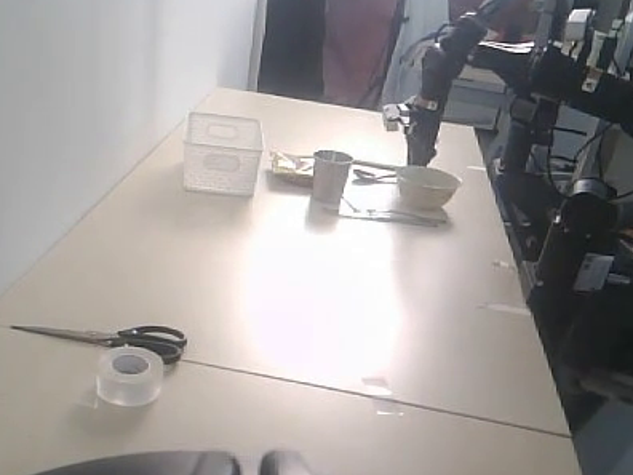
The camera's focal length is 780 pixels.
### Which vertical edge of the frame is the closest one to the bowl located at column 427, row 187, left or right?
Right.

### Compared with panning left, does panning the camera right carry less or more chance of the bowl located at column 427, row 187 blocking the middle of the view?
More.

